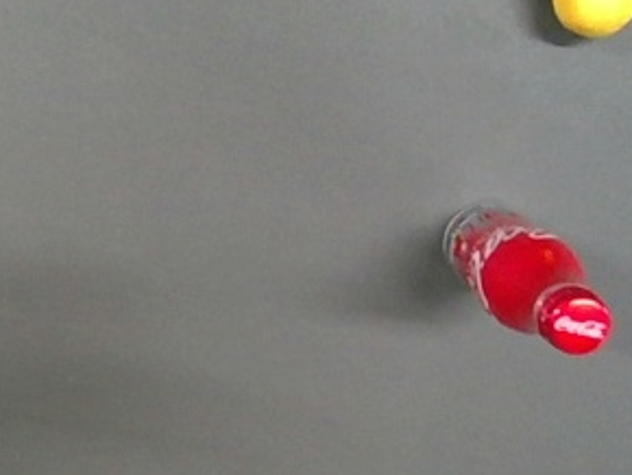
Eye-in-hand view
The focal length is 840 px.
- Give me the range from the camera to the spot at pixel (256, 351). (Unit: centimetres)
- 54.9 centimetres
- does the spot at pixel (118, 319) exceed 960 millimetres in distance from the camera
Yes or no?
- No
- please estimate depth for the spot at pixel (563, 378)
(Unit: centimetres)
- 56.3 centimetres
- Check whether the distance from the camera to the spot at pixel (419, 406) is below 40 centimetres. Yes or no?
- No
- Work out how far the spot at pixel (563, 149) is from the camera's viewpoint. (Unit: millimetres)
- 536 millimetres
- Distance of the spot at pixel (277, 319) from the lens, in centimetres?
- 54.6 centimetres
